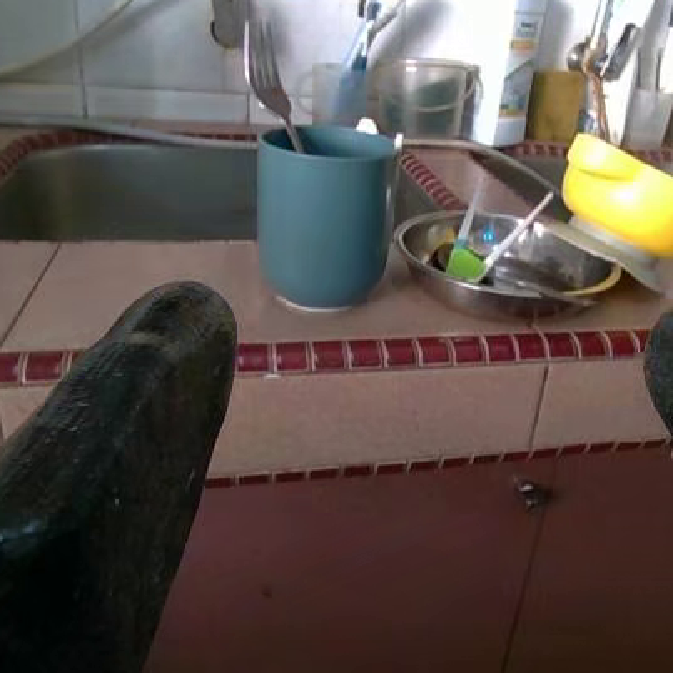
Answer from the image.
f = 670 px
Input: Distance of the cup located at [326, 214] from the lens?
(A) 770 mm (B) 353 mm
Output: (B)
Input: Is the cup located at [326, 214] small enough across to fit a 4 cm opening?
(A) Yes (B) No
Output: (B)
